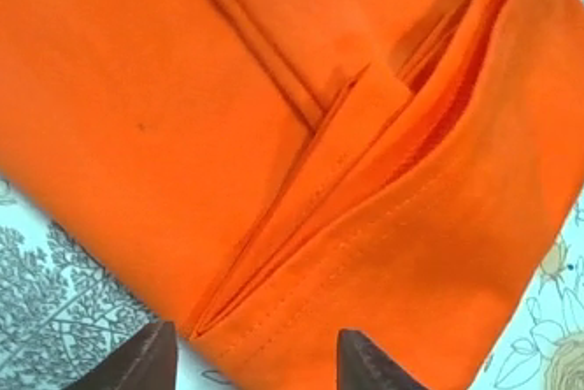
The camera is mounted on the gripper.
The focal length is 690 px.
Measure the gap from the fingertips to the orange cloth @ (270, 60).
From the fingertips, the distance to the orange cloth @ (270, 60) comes to 11.4 cm.

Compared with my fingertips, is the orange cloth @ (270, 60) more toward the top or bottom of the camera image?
The orange cloth @ (270, 60) is closer to the top edge than the fingertips.

